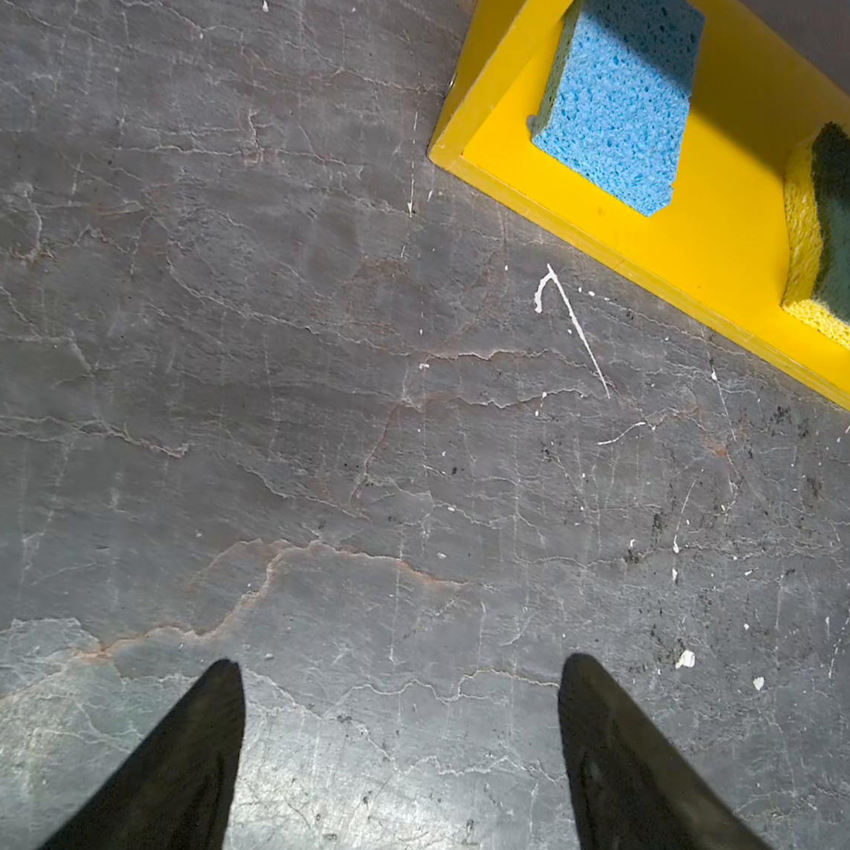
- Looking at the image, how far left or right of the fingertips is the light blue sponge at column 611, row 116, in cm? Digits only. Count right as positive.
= 10.5
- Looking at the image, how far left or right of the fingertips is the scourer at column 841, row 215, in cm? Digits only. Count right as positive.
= 25.3
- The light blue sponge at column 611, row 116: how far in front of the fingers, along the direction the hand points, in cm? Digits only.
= 21.5
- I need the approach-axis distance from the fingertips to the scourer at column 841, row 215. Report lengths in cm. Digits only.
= 23.4
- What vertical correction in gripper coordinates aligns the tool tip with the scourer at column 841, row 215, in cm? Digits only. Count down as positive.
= -5.2
